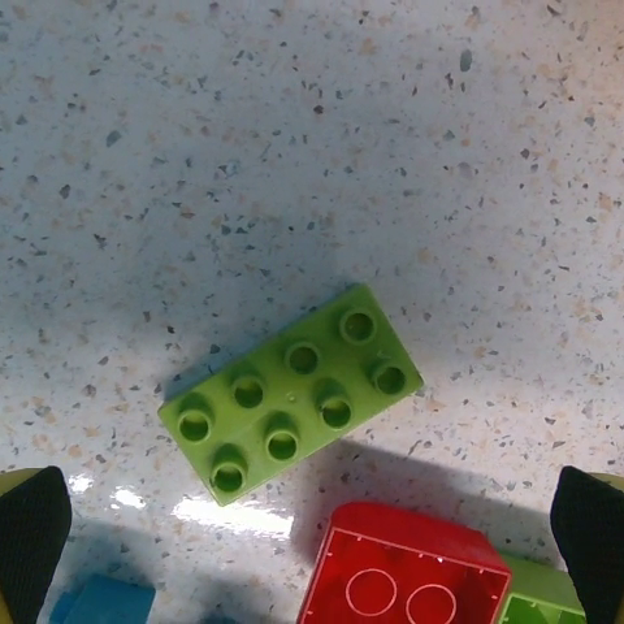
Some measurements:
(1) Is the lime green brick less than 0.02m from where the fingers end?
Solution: No.
